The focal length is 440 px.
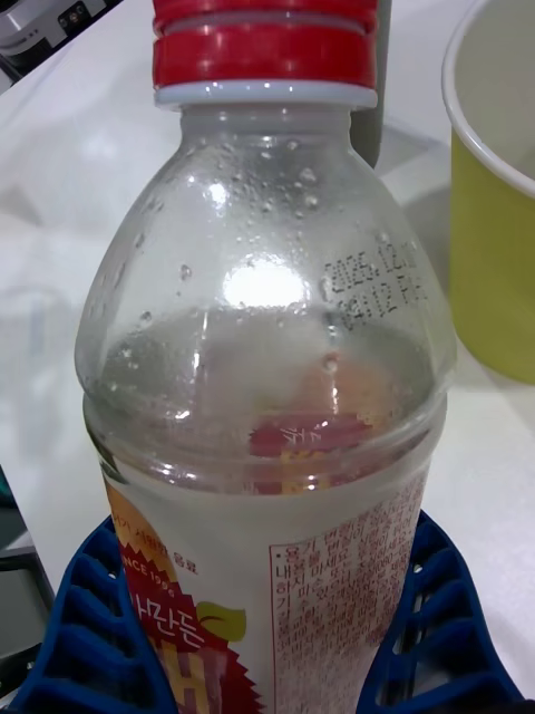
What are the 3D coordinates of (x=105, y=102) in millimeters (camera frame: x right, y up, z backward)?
(-251, 411, -689)

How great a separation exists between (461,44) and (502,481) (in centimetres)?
29.5

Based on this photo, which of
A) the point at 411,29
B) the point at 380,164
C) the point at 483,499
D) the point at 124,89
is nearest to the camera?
the point at 483,499

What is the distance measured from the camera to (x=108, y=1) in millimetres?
1947

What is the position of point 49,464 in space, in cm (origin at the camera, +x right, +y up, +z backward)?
(-22.0, -10.8, -44.9)

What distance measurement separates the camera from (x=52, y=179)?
648 millimetres

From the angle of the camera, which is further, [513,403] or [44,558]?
[44,558]

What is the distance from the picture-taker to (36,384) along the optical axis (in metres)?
0.499

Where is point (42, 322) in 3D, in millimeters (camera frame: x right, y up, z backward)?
(-270, 46, -535)

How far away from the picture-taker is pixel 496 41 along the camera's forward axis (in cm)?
24.3

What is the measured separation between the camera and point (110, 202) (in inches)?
23.29

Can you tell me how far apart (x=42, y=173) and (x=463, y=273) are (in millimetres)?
634

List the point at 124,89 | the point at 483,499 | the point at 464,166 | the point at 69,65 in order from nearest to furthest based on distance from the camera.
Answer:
the point at 464,166, the point at 483,499, the point at 124,89, the point at 69,65

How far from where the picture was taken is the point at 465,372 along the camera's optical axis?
37.9cm

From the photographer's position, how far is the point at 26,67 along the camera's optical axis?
1.941 meters

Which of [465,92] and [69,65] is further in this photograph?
[69,65]

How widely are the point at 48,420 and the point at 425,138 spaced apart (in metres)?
0.523

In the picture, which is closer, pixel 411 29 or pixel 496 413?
pixel 496 413

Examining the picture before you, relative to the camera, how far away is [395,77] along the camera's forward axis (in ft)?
1.785

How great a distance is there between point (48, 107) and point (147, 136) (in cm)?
24.3

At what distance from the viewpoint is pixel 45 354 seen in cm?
51.4

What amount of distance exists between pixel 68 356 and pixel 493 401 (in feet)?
1.450

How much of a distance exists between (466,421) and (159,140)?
1.779 ft
